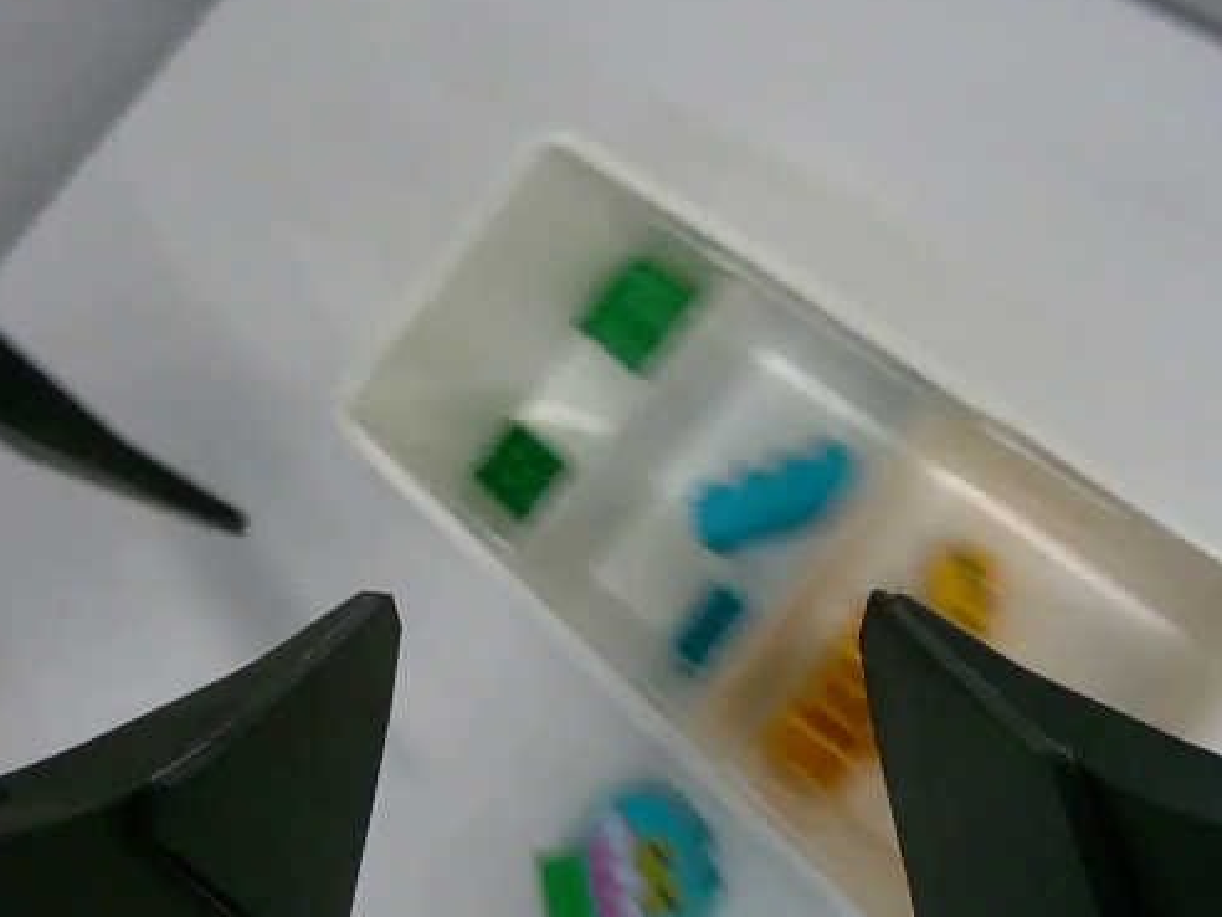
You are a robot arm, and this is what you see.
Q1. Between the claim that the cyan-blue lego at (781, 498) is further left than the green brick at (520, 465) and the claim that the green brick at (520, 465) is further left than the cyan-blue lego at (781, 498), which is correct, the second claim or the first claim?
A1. the second claim

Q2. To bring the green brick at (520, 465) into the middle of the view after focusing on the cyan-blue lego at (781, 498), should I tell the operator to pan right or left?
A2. left

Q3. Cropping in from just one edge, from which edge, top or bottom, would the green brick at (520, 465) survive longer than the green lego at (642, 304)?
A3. top

